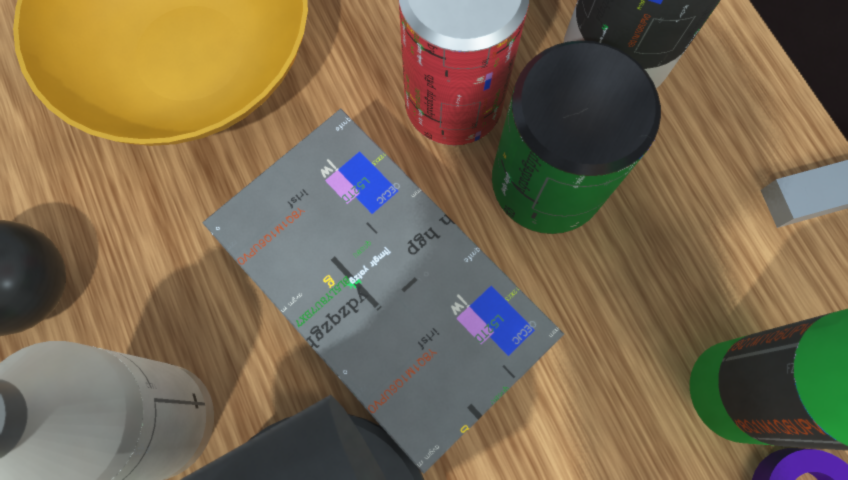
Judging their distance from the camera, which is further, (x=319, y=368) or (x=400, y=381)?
(x=319, y=368)

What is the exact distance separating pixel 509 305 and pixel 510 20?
0.144 m

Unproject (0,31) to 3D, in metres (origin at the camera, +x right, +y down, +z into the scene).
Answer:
(-0.297, -0.146, 0.457)

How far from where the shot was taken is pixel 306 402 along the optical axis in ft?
1.277

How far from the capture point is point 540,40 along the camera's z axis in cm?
45.5

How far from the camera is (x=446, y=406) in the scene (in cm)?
33.0

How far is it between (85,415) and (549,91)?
25.1 cm

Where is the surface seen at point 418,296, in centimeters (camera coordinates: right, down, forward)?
(-0.3, 3.0, 34.5)

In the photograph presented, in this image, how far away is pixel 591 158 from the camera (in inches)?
12.32

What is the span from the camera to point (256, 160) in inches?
16.96

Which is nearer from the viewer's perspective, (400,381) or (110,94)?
(400,381)

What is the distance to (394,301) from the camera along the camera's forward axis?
0.344m

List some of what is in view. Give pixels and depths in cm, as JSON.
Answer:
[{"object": "can", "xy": [572, 134], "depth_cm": 31.6}]

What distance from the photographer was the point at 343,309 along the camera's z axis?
0.343 meters

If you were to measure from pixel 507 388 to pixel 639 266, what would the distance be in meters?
0.136

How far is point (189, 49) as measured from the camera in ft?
1.472

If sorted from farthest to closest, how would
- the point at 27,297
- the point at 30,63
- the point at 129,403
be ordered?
the point at 30,63
the point at 27,297
the point at 129,403

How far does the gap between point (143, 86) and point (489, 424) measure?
31.7 centimetres
